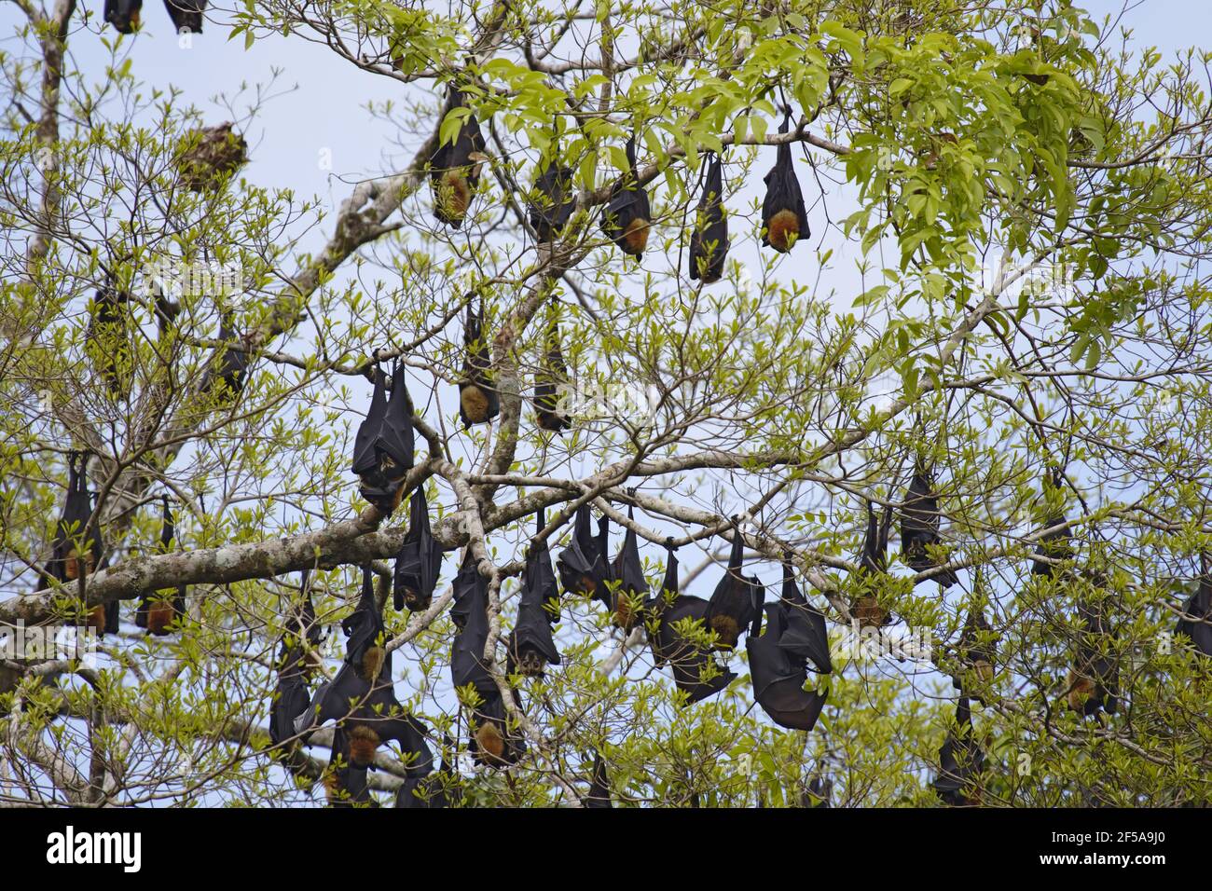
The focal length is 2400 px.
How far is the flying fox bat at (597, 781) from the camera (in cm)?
1121.1
